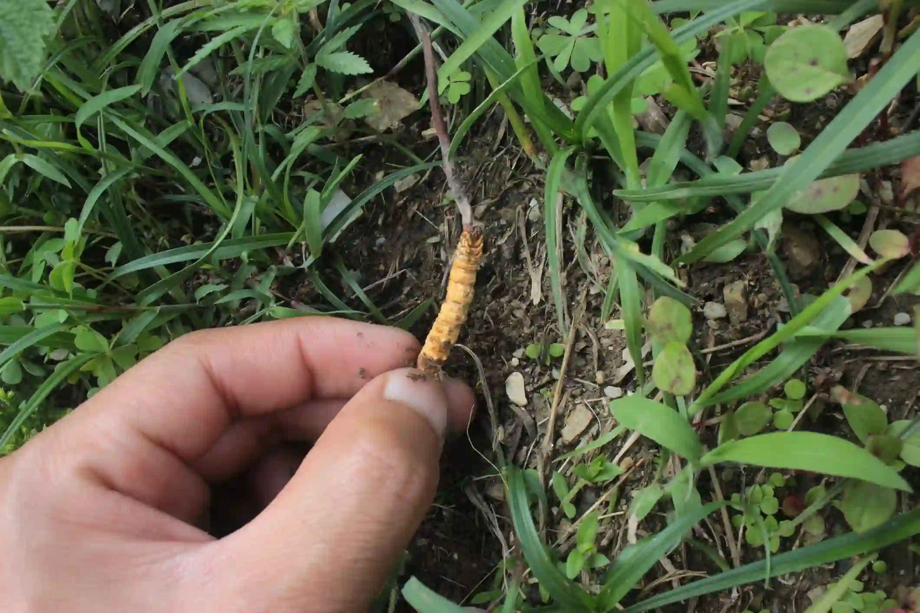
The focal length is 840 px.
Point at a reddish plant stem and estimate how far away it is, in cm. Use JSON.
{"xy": [440, 121], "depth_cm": 20.6}
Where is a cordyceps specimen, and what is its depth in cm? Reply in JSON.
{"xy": [466, 239], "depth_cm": 19.0}
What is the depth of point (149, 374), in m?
0.208
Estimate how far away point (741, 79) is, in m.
0.190
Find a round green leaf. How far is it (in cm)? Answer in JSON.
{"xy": [807, 63], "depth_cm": 16.0}
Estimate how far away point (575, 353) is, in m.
0.206
